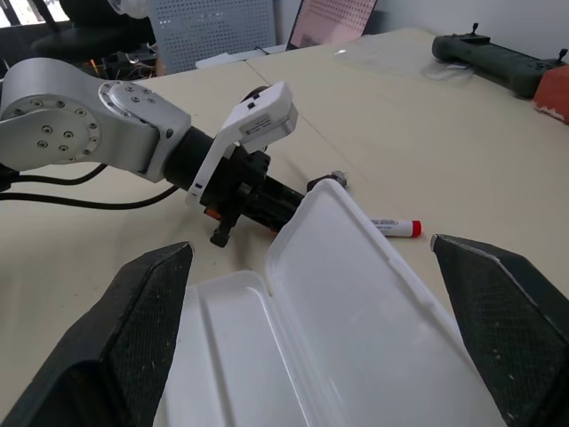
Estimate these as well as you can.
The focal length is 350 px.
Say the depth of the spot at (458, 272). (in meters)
0.090 m.
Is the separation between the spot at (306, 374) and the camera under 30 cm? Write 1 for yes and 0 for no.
1
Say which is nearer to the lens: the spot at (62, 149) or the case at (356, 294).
The case at (356, 294).
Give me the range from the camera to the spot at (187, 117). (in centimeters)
27.5 cm.
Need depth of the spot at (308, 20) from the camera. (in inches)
42.2 in.
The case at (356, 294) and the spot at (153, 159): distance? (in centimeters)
17.8 cm.
